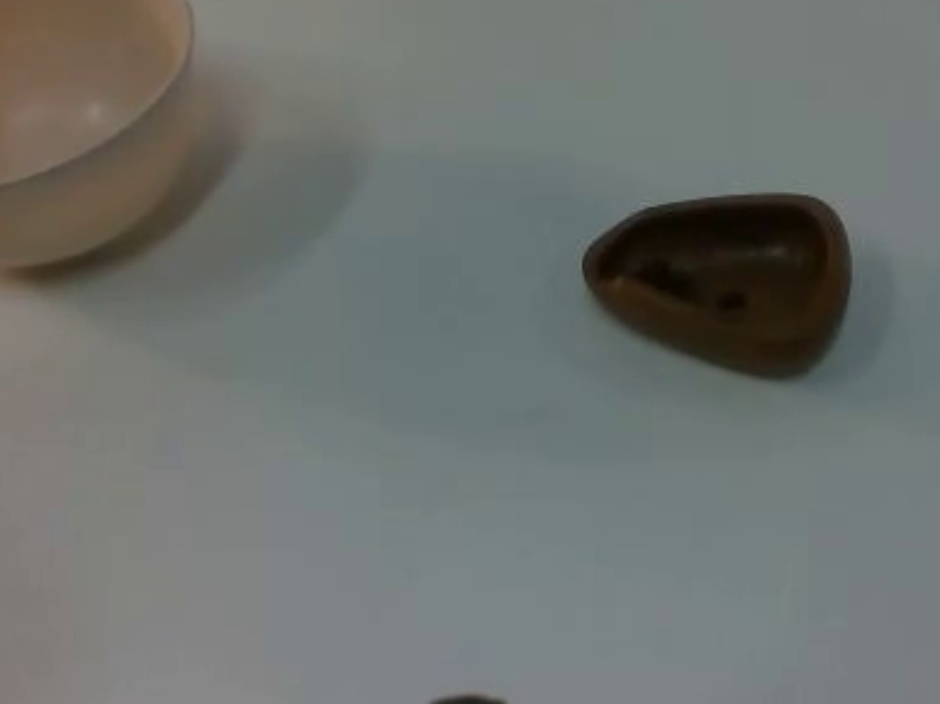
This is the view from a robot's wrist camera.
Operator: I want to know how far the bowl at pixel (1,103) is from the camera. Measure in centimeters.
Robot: It's 61.3 cm away.
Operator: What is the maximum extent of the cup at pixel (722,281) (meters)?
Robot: My estimate is 0.091 m.
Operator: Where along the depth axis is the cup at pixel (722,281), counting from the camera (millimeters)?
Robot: The depth is 533 mm.
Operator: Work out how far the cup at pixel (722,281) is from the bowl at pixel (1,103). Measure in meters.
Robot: Best guess: 0.308 m.
